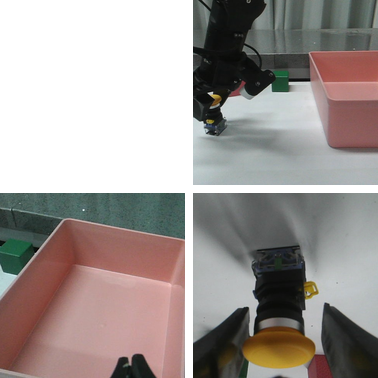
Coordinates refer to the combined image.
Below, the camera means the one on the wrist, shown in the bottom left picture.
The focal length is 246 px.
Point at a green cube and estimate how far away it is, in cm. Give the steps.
Location: (14, 255)
Edge pixels: (1, 268), (25, 241)
Apparent span = √((25 - 1)² + (268 - 241)²) = 36 px
True span ≈ 7.1 cm
Distance from the camera = focal length · true span / apparent span = 246 · 7.1 / 36 = 48.5 cm
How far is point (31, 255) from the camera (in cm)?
50.1
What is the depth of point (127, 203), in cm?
55.9
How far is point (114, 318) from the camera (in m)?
0.442
